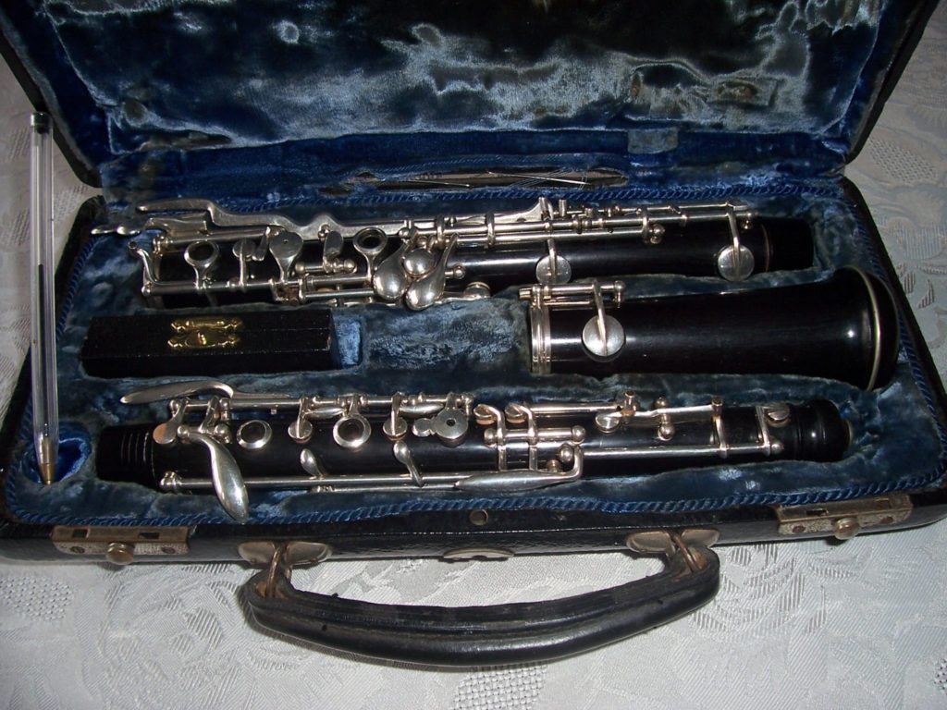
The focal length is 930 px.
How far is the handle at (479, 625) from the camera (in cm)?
28.3
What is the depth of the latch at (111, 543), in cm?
28.4
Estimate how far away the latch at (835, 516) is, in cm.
28.6
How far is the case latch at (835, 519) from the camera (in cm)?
28.6
